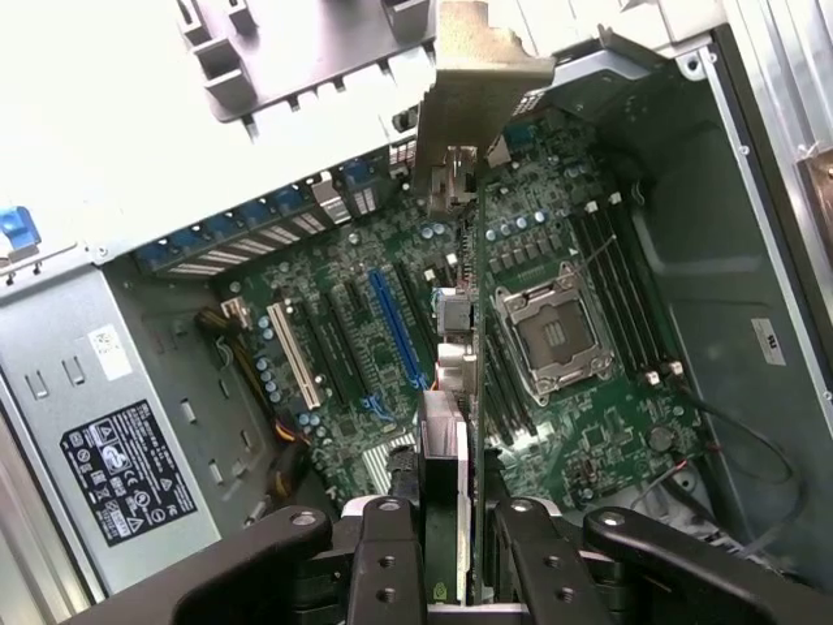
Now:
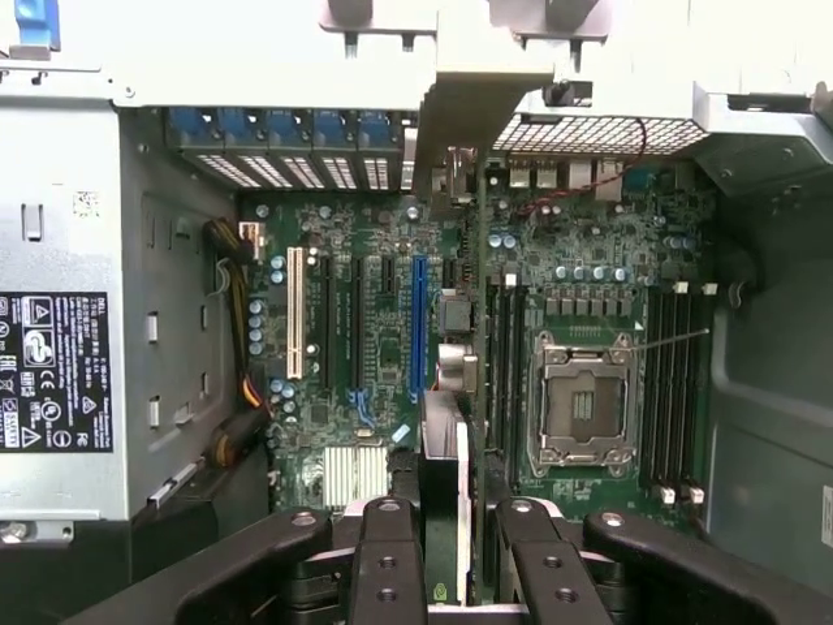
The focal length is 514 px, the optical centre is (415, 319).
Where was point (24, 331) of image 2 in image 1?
[100, 450]
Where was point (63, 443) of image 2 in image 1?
[160, 518]
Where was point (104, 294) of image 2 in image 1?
[145, 401]
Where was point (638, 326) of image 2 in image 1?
[573, 251]
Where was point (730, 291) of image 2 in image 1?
[633, 192]
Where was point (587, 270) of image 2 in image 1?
[512, 224]
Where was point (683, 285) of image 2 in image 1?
[592, 204]
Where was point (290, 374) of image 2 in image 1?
[311, 405]
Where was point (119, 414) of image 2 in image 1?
[190, 482]
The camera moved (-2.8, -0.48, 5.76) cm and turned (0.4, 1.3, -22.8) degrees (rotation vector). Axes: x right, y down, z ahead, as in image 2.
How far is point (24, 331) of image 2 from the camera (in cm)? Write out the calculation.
Match in image 1: (100, 450)
Lens distortion: small
With the camera's turn undone = (100, 450) rotated by (-0.4, -1.3, 22.8) degrees = (56, 319)
Shift in x = 56 - 24 = 32 px
Pixels from centre = 56 - 415 = -359 px
Depth = (focal length × move right - pixels from centre × move ahead) / shift = (514 × (-2.8) - (-359) × 5.76) / 32 = (-1439.2 - (-2067.84)) / 32 = 628.64 / 32 = 19.6 cm
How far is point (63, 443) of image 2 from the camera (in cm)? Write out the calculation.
Match in image 1: (160, 518)
Lens distortion: small
With the camera's turn undone = (160, 518) rotated by (-0.4, -1.3, 22.8) degrees = (86, 406)
Shift in y = 406 - 443 = -37 px
Pixels from centre = 406 - 319 = 87 px
Depth = (focal length × move down - pixels from centre × move ahead) / shift = (514 × (-0.48) - 87 × 5.76) / (-37) = (-246.72 - 501.12) / (-37) = -747.84 / (-37) = 20.2 cm
